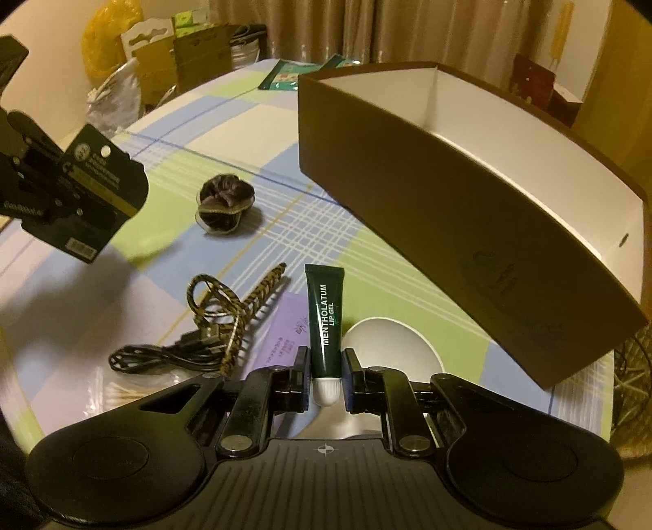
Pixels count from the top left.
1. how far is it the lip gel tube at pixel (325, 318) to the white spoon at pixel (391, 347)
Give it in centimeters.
5.6 cm
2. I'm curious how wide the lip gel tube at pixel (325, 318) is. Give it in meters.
0.015 m
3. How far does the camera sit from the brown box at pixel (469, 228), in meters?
0.189 m
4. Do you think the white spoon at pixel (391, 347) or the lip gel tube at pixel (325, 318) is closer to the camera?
The lip gel tube
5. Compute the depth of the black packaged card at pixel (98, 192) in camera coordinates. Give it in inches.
7.2 in
